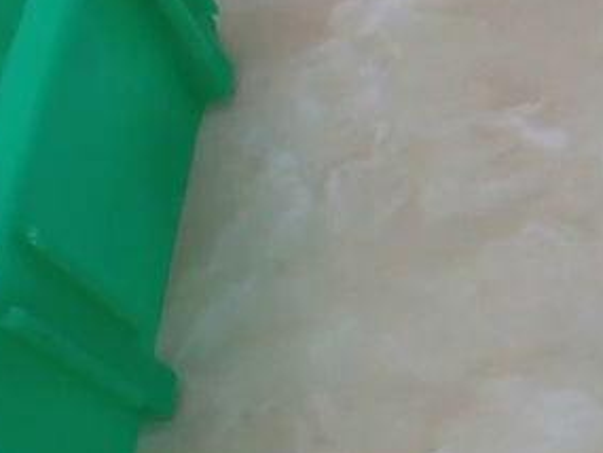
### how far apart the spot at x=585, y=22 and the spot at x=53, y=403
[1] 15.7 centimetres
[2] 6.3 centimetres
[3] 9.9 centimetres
[1] 15.7 centimetres

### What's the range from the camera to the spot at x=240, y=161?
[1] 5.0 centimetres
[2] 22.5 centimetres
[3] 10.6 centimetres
[2] 22.5 centimetres

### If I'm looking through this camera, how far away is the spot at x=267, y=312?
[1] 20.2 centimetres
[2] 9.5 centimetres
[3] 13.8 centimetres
[1] 20.2 centimetres

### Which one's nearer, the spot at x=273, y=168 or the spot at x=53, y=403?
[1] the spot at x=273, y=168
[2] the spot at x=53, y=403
[2] the spot at x=53, y=403

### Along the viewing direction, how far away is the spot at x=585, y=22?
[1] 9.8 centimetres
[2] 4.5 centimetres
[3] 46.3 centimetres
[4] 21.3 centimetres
[4] 21.3 centimetres

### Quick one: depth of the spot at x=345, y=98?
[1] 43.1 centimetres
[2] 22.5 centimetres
[2] 22.5 centimetres

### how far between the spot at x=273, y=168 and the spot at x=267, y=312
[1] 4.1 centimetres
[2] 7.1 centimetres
[1] 4.1 centimetres

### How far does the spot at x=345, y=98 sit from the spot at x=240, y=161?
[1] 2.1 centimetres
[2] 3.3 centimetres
[2] 3.3 centimetres

